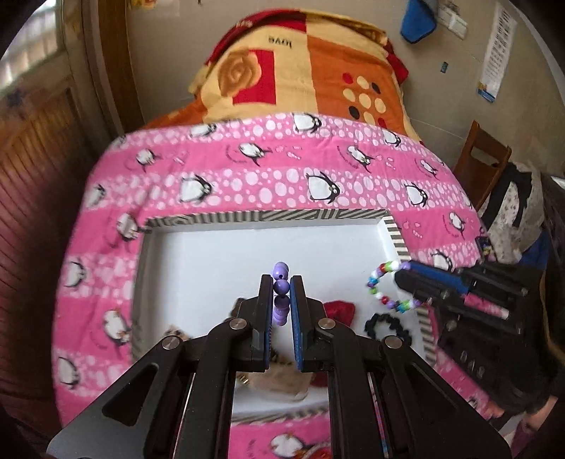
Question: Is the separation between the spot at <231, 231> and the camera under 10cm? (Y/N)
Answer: N

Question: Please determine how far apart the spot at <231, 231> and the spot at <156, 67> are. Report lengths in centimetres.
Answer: 59.1

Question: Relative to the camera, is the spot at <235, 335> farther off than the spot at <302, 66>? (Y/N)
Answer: N

